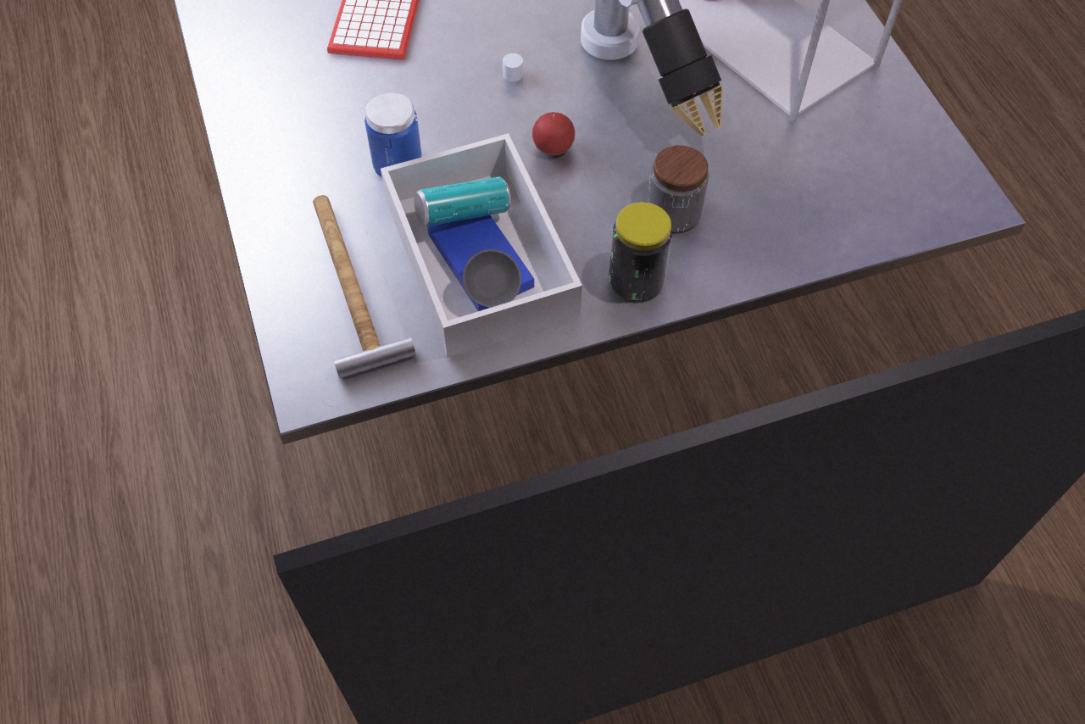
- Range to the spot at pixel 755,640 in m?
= 1.94
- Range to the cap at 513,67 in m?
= 1.82
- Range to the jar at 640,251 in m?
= 1.51
